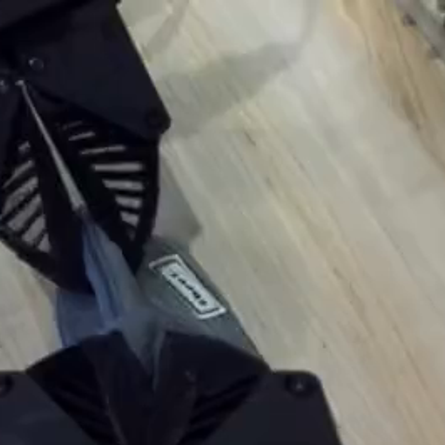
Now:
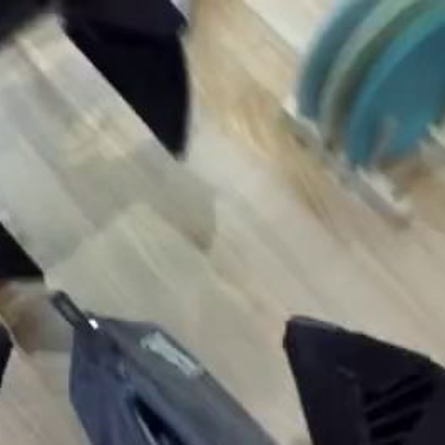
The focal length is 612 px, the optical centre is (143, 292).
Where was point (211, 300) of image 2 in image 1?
[253, 215]
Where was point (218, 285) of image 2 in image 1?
[265, 197]
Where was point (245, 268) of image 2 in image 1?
[303, 180]
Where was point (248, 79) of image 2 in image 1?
out of view
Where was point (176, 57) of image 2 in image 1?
out of view
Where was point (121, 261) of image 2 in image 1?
hidden
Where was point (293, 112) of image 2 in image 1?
out of view
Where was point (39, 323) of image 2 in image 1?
hidden
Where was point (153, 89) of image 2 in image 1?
out of view
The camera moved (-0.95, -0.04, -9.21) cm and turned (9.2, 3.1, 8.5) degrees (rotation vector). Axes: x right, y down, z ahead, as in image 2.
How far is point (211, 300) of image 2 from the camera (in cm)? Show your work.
In image 1: (253, 215)
Lens distortion: small
Without the rotation = (253, 215) rotated by (-9.2, -3.1, -8.5) degrees = (213, 301)
Disparity in x = 213 - 211 = 2 px, too small to triangulate
Depth by eye ≈ 42.3 cm
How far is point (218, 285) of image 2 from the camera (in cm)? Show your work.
In image 1: (265, 197)
Lens distortion: small
Without the rotation = (265, 197) rotated by (-9.2, -3.1, -8.5) degrees = (222, 282)
Disparity in x = 222 - 218 = 4 px, too small to triangulate
Depth by eye ≈ 42.8 cm
